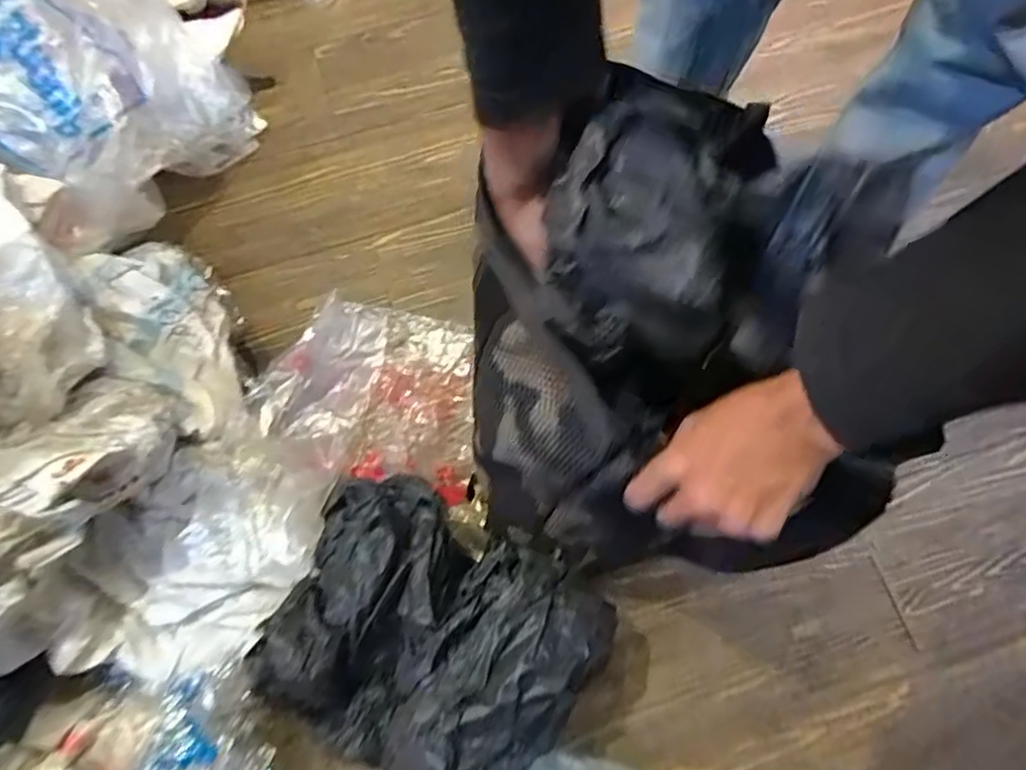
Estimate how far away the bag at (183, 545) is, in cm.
67.7
